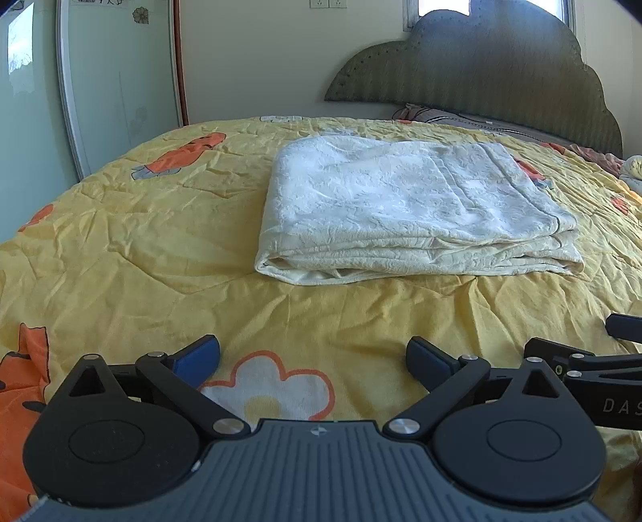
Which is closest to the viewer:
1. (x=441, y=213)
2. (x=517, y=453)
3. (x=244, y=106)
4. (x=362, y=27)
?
(x=517, y=453)

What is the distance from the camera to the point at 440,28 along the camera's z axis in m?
0.98

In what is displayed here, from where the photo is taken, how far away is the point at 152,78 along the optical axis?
96.6cm

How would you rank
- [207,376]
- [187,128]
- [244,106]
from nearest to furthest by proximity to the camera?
[207,376] < [187,128] < [244,106]

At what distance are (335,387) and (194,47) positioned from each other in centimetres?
163.5

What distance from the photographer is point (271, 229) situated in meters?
0.18

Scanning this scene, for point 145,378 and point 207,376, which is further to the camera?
point 207,376

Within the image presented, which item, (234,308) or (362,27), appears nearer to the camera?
(234,308)

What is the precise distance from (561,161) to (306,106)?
3.767 feet

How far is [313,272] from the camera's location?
7.40 inches

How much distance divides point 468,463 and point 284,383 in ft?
0.33

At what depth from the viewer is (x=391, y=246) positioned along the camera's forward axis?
171 millimetres

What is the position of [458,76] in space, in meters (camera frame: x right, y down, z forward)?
(0.686, -0.941, 1.117)

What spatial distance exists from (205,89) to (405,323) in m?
1.57

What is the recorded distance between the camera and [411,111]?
3.801 feet

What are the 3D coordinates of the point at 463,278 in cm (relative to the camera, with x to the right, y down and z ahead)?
(10.2, 0.6, 19.1)

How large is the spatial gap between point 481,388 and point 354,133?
1.769 feet

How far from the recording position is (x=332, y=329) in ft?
0.52

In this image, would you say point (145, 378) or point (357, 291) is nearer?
point (145, 378)

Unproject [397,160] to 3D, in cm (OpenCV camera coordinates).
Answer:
(8.3, -11.3, 28.9)

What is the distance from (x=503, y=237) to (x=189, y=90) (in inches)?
63.07

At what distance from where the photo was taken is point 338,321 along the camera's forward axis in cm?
16.1

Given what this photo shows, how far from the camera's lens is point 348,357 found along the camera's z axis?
0.14 metres
